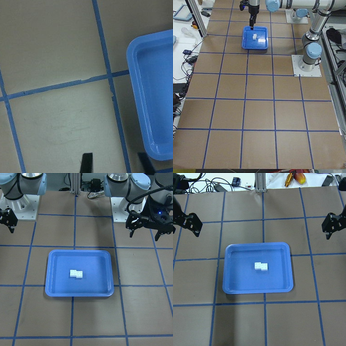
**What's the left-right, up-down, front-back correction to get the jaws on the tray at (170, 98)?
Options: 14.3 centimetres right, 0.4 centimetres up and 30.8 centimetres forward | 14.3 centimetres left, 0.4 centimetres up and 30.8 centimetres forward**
14.3 centimetres right, 0.4 centimetres up and 30.8 centimetres forward

